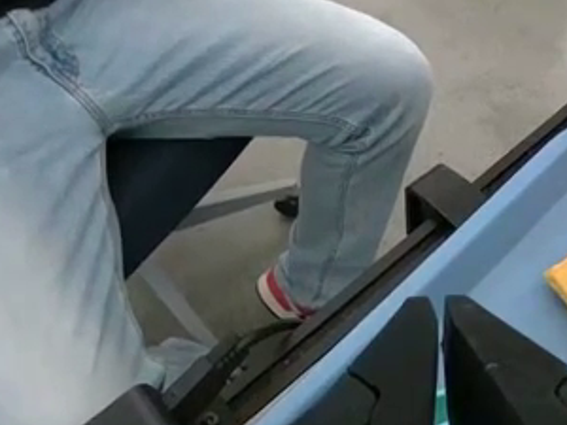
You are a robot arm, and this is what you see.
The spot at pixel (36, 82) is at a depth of 0.511 m.
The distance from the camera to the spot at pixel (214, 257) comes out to 1.208 m.
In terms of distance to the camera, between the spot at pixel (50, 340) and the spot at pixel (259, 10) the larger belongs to the spot at pixel (259, 10).
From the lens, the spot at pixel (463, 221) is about 0.300 m away.
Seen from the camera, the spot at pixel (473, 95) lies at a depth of 1.358 m.
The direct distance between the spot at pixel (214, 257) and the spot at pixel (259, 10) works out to 0.720 m.
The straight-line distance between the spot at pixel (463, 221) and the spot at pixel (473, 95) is 1.146 m.
